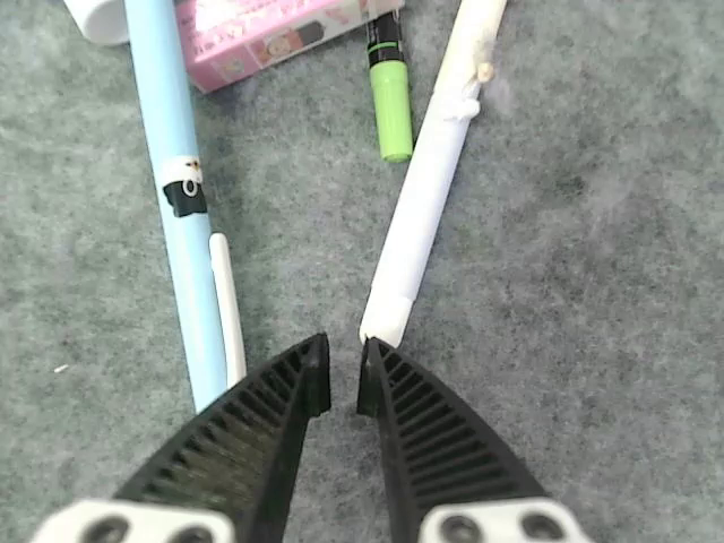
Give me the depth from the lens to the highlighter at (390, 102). ~13.7 cm.
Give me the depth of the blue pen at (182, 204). ~11.8 cm.
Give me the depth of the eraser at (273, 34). ~12.8 cm.
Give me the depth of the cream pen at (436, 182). ~13.3 cm.
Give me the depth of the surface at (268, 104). ~14.0 cm.
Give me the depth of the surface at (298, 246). ~13.8 cm.
